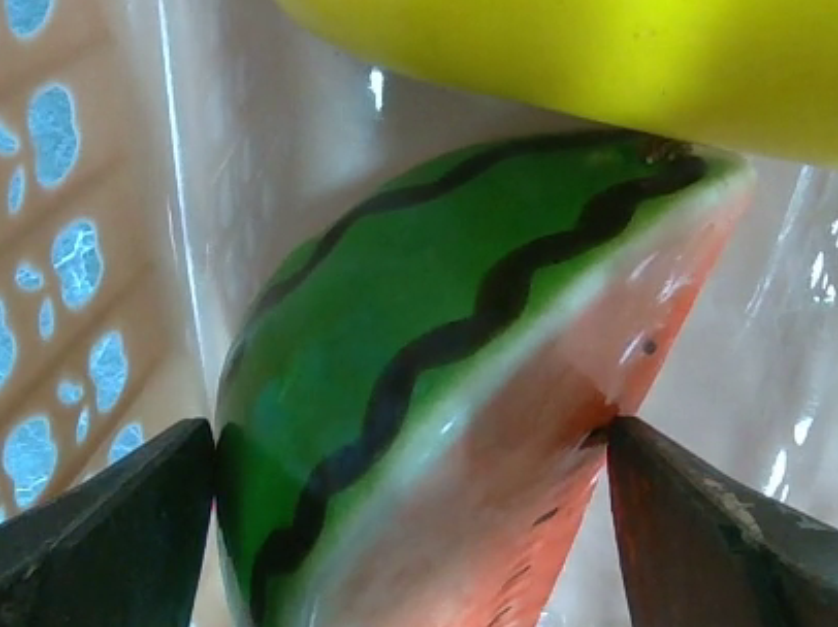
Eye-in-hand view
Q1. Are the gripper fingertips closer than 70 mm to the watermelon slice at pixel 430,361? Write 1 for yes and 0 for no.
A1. 1

